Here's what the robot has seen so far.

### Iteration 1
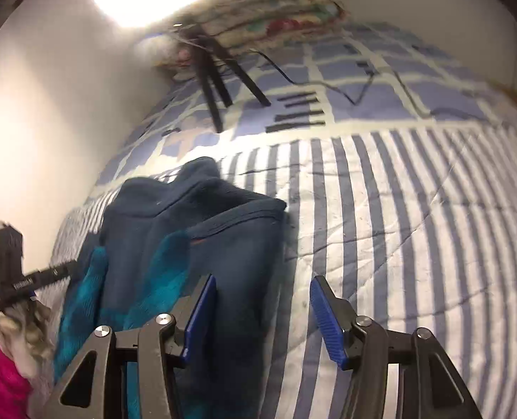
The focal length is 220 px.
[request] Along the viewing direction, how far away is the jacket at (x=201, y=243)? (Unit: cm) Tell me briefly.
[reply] Around 15.0 centimeters.
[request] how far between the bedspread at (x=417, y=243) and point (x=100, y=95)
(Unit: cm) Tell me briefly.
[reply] Just about 82.8 centimeters.
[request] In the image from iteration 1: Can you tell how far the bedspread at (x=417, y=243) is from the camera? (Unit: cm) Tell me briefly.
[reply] Roughly 12.3 centimeters from the viewpoint.
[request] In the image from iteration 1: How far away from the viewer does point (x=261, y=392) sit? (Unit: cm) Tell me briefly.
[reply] Point (x=261, y=392) sits about 10.4 centimeters away.

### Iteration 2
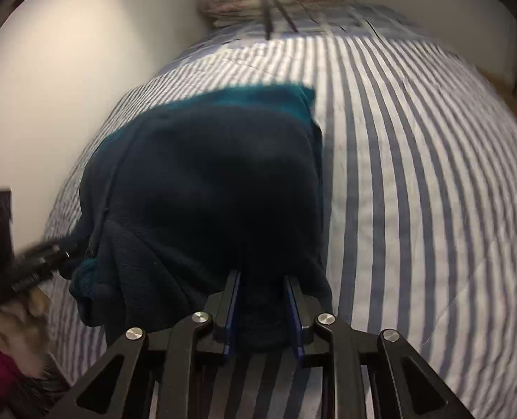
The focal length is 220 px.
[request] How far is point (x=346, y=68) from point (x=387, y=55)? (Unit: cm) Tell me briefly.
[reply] Estimated: 13.4 centimeters.
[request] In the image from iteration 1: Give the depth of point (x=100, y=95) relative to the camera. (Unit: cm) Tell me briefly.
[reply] I'd say 49.3 centimeters.
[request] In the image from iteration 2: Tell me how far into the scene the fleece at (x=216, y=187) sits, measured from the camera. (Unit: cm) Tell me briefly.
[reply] About 12.5 centimeters.
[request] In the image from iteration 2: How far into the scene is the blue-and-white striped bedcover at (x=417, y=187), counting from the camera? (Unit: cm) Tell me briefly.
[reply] Somewhere near 16.0 centimeters.
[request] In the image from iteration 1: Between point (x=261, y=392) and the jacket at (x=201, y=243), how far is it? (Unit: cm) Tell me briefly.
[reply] I get 11.3 centimeters.
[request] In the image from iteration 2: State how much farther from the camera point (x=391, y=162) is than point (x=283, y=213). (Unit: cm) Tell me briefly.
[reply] About 5.9 centimeters.
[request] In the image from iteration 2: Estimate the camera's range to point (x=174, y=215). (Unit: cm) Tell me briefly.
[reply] Estimated at 12.4 centimeters.
